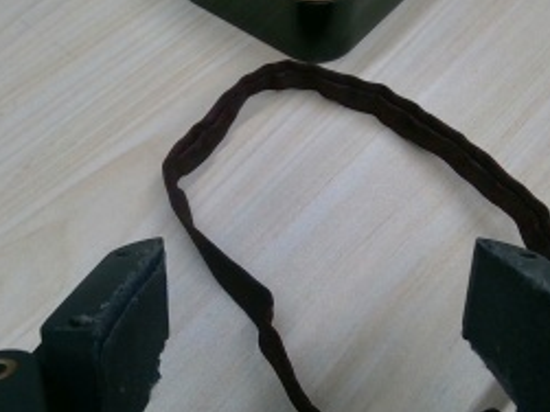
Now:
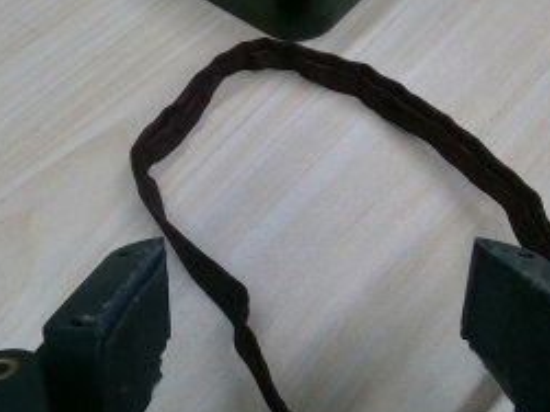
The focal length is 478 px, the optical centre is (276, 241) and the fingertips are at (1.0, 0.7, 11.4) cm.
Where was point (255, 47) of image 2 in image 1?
[278, 68]
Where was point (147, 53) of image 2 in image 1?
[177, 74]
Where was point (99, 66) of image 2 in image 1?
[132, 86]
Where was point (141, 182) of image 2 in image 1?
[171, 193]
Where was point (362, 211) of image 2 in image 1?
[379, 222]
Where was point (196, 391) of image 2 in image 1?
[221, 389]
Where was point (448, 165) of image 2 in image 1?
[460, 179]
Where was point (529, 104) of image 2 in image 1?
[538, 122]
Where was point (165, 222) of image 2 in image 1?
[194, 230]
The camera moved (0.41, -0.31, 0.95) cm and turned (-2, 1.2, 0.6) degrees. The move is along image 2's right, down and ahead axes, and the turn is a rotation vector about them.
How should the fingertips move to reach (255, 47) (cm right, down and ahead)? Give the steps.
Same point in image 1: (278, 68)
Lens distortion: small
Corrected for the turn = (278, 68) rotated by (2, -1.2, -0.6) degrees = (266, 49)
Disparity in x = 266 − 255 = 11 px
Pixels from centre = 266 − 276 = -10 px
Depth = (focal length × move right − pixels from centre × move ahead) / disparity = (478 × 0.41 − (-10) × 0.95) / 11 = (195.98 − (-9.5)) / 11 = 205.48 / 11 = 18.7 cm
Right of the camera = (x − centre x) × depth / focal length = (255 − 276) × 18.7 / 478 = -0.8 cm
Down from the camera = (y − centre y) × depth / focal length = (47 − 241) × 18.7 / 478 = -7.6 cm
From the fingertips = (right, down, depth) − fingertips = (-0.8, -7.6, 18.7) − (1.0, 0.7, 11.4) = (-1.8, -8.3, 7.3) cm
Between the fingers? no
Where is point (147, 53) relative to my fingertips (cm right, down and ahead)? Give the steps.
Same point in image 1: (177, 74)
Lens distortion: small
Corrected for the turn = (177, 74) rotated by (2, -1.2, -0.6) degrees = (163, 55)
Disparity in x = 163 − 147 = 16 px
Pixels from centre = 163 − 276 = -113 px
Depth = (focal length × move right − pixels from centre × move ahead) / disparity = (478 × 0.41 − (-113) × 0.95) / 16 = (195.98 − (-107.35)) / 16 = 303.33 / 16 = 19.0 cm
Right of the camera = (x − centre x) × depth / focal length = (147 − 276) × 19.0 / 478 = -5.1 cm
Down from the camera = (y − centre y) × depth / focal length = (53 − 241) × 19.0 / 478 = -7.5 cm
From the fingertips = (right, down, depth) − fingertips = (-5.1, -7.5, 19.0) − (1.0, 0.7, 11.4) = (-6.1, -8.2, 7.6) cm
Between the fingers? no
